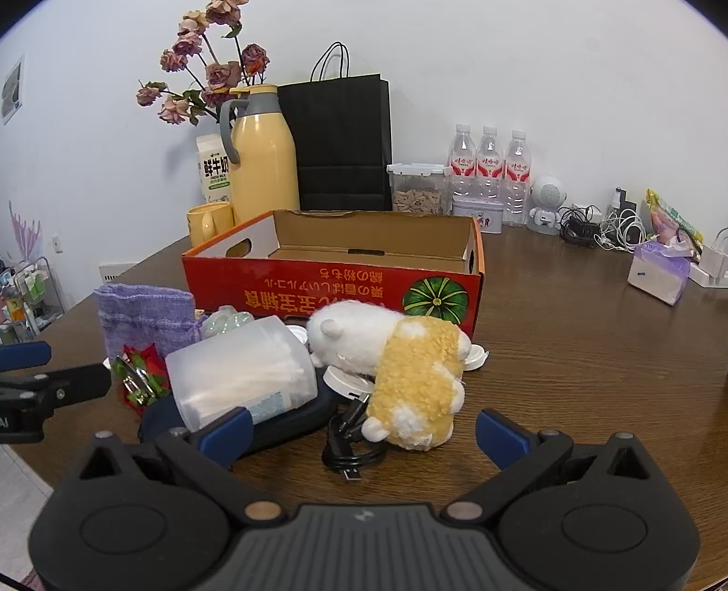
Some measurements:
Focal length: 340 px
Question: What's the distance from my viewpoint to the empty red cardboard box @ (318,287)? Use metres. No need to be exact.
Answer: Maybe 0.33 m.

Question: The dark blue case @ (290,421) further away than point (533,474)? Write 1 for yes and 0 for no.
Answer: 1

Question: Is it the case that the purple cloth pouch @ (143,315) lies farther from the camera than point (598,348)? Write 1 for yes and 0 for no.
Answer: 0

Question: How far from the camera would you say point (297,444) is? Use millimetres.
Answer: I'd estimate 210 mm.

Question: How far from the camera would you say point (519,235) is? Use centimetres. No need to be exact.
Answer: Point (519,235) sits about 66 cm away.

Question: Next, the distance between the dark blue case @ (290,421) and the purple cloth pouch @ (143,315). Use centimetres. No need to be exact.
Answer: Just about 14 cm.

